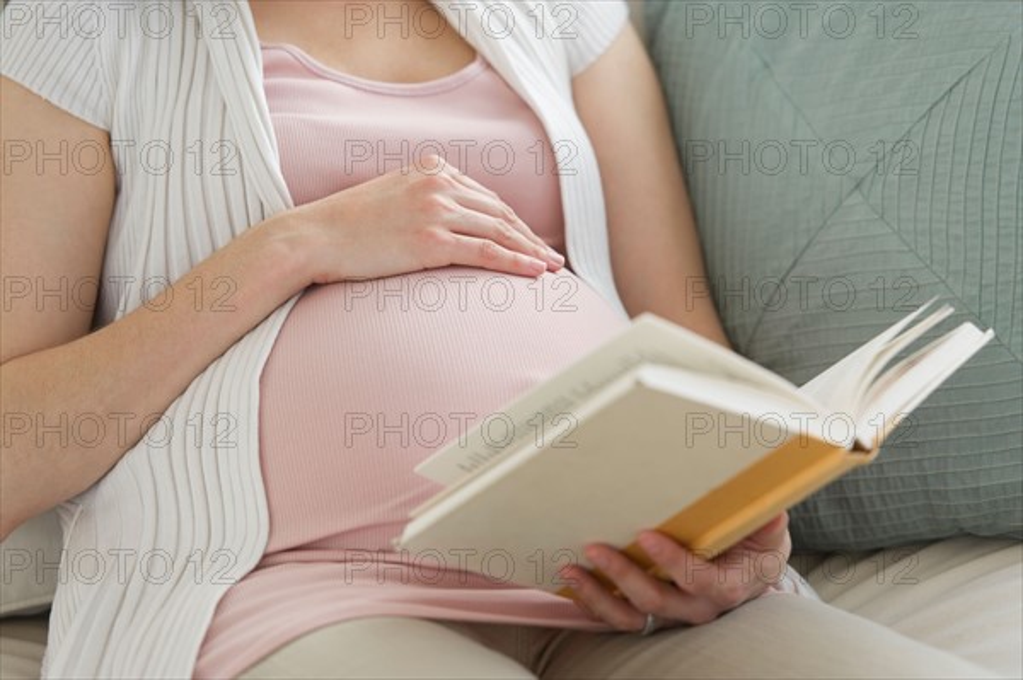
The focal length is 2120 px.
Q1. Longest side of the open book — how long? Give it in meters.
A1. 0.27 m.

